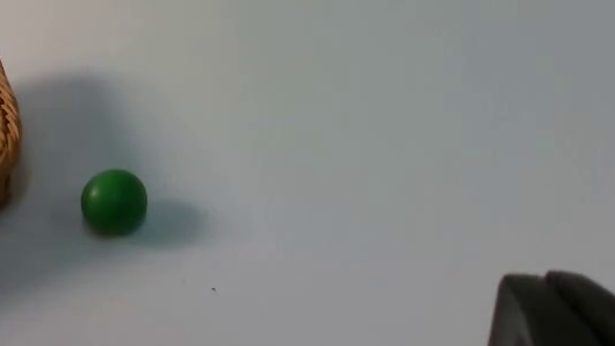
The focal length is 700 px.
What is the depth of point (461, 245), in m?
0.470
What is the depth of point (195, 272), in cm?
46.1
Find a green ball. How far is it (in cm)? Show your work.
Pixel: (115, 195)
Edges: (81, 202), (146, 202)
Apparent size = 146 − 81 = 65 px
Physical size ≈ 4.2 cm
Depth = focal length × physical size / apparent size = 700 × 4.2 / 65 = 45.2 cm
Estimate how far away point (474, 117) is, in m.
0.557
